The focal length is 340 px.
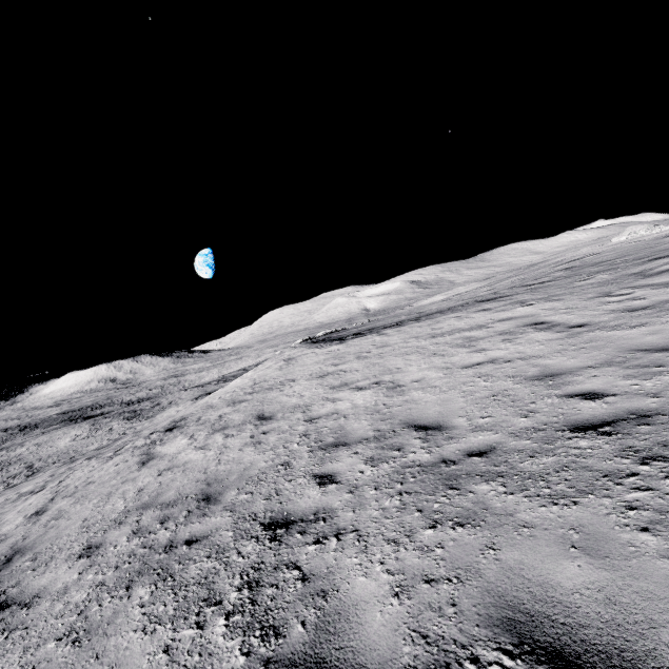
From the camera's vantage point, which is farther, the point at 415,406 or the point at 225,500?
the point at 415,406

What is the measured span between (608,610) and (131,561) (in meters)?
5.51

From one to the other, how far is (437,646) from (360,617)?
2.16 ft

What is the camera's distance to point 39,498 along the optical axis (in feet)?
36.8

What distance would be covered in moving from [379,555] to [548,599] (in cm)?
143

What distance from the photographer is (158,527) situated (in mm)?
5554

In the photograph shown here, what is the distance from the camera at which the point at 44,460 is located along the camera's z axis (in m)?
39.6

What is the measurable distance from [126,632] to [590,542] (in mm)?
4322

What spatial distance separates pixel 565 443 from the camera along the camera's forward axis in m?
3.98

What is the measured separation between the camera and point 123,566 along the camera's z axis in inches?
185

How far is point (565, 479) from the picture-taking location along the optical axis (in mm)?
3321

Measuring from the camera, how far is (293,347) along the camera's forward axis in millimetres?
23709

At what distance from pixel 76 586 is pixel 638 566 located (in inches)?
247

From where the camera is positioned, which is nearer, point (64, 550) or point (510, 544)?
point (510, 544)

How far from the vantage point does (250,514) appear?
4.97 m

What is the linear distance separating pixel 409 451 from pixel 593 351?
170 inches

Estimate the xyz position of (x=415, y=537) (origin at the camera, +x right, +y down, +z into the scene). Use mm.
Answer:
(785, 1971, 3250)

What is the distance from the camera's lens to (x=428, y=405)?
6.78 meters

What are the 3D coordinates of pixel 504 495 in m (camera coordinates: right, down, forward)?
(1.72, 1.64, 3.41)

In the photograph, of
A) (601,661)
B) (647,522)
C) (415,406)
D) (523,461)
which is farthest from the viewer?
(415,406)

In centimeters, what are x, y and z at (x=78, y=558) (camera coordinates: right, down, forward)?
(-409, 360, 539)

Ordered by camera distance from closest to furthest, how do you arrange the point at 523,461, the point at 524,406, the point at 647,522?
the point at 647,522, the point at 523,461, the point at 524,406

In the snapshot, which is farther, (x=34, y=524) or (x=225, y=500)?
(x=34, y=524)
